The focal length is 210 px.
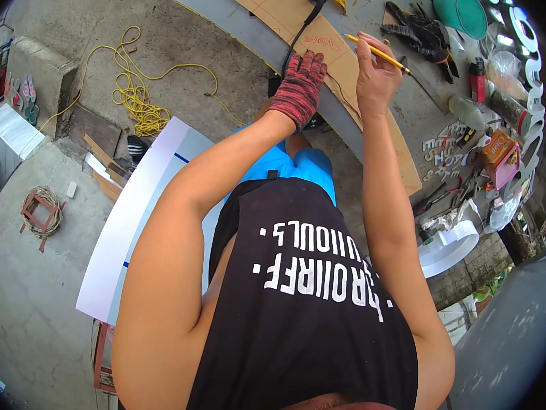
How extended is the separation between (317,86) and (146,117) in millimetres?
1289

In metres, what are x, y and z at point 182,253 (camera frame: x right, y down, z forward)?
(-0.100, 0.054, 0.215)

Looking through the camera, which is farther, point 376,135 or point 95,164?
point 95,164

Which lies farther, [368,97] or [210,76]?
[210,76]

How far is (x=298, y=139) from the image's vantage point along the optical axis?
1.110m

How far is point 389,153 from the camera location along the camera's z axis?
30.7cm

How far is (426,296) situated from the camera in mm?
221

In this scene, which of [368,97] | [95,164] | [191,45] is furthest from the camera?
[95,164]

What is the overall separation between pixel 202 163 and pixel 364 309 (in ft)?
0.949

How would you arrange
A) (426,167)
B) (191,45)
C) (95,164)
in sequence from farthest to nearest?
(95,164) → (191,45) → (426,167)

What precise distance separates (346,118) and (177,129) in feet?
3.594

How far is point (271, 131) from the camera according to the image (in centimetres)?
35.3

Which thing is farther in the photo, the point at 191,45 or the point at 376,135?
the point at 191,45

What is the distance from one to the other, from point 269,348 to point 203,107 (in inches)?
52.76

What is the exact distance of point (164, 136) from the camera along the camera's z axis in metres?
1.090

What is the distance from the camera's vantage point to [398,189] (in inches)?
12.41

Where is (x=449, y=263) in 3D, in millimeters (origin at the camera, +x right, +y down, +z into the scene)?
(1419, 470, 1180)

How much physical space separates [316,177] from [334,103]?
214 millimetres

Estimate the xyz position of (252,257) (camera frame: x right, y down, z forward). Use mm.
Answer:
(-24, 62, 241)

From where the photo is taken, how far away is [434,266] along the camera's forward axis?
1199 mm

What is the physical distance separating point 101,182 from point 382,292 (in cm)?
158.9

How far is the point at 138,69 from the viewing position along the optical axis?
90.6cm

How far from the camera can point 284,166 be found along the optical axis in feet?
1.907
